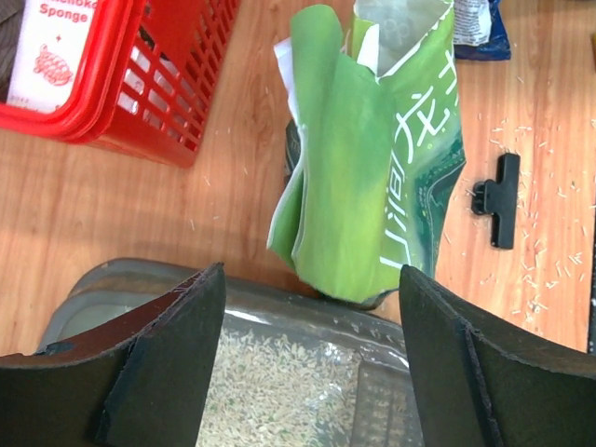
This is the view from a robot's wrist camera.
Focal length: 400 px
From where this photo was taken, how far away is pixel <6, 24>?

~353 millimetres

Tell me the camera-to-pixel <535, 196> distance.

~416 millimetres

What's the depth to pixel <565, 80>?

~425 millimetres

